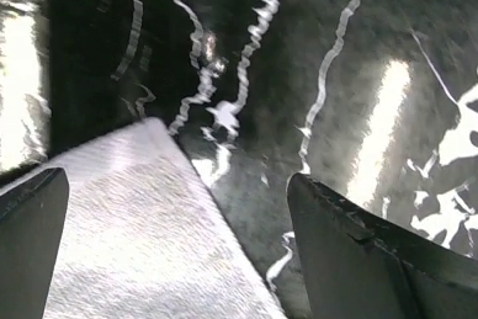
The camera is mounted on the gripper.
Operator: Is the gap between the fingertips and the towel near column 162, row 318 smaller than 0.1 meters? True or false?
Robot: True
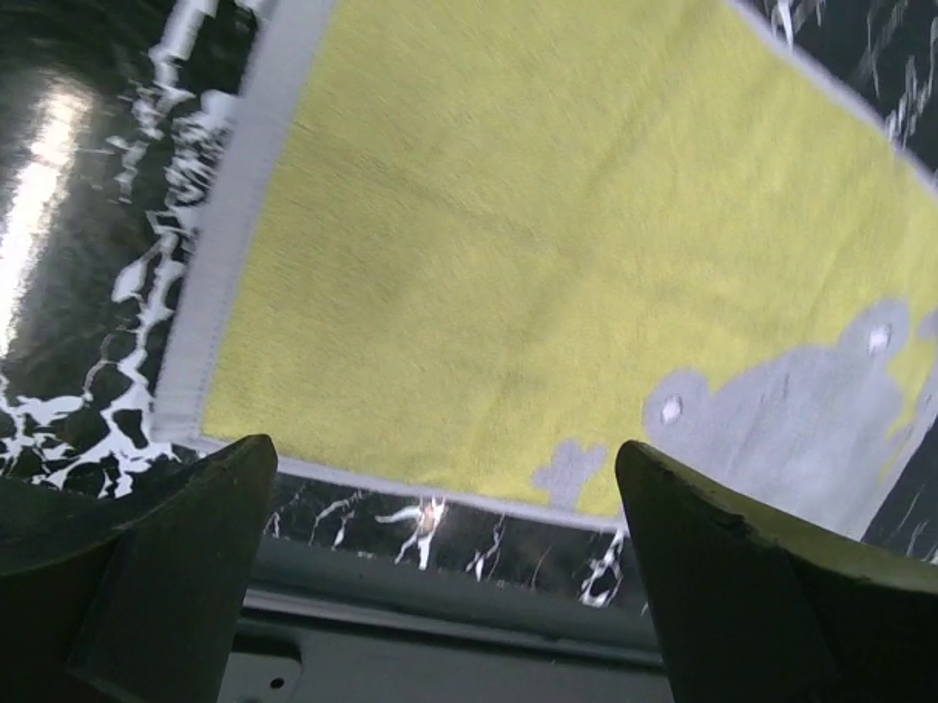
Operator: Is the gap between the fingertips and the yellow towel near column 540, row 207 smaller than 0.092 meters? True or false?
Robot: False
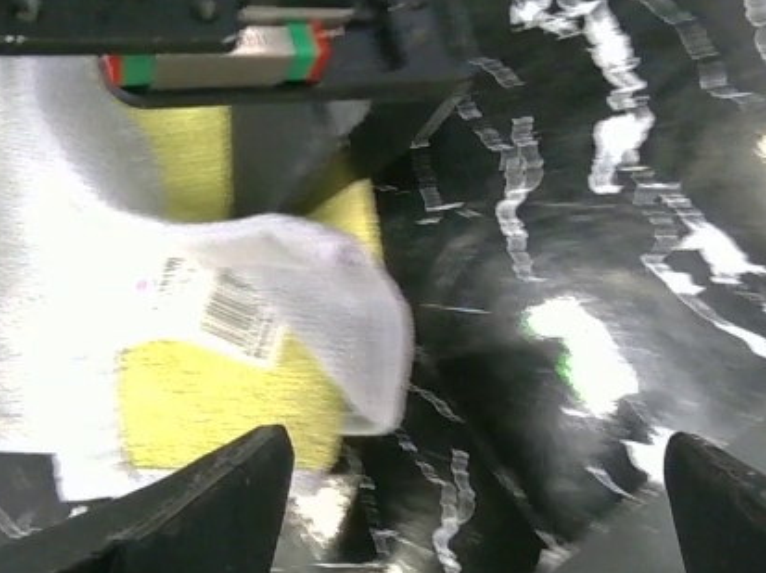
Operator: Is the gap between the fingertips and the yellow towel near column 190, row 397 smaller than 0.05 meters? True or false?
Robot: False
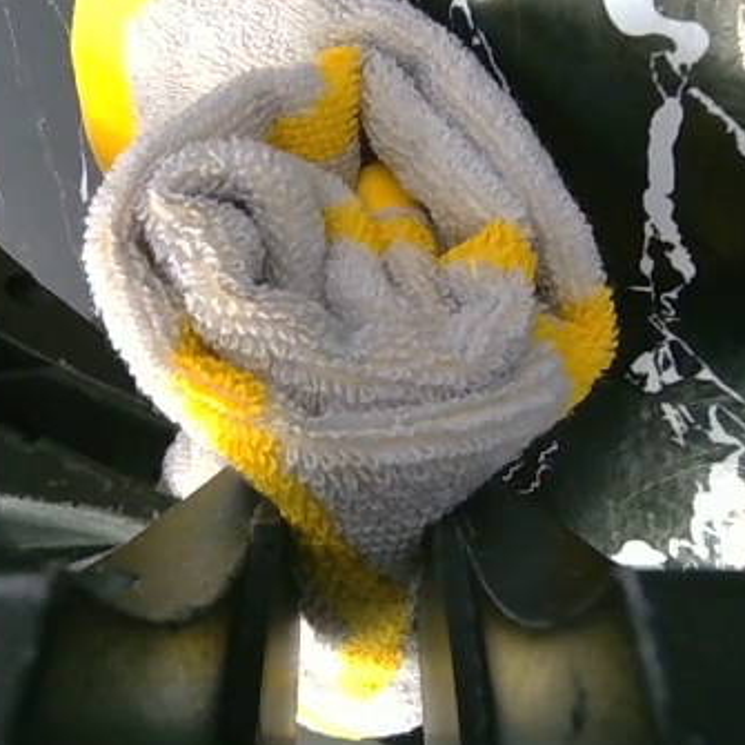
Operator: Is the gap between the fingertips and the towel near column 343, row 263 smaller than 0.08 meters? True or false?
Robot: True
